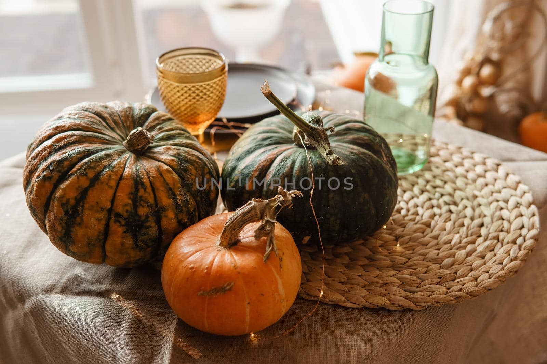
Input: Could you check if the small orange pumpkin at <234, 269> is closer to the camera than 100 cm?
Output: Yep
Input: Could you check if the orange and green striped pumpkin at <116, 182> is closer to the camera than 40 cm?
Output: Nope
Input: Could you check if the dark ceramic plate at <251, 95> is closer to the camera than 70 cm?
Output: Nope
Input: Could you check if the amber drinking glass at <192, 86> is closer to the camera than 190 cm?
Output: Yep
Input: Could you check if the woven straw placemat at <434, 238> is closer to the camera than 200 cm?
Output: Yep
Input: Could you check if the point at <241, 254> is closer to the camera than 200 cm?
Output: Yep
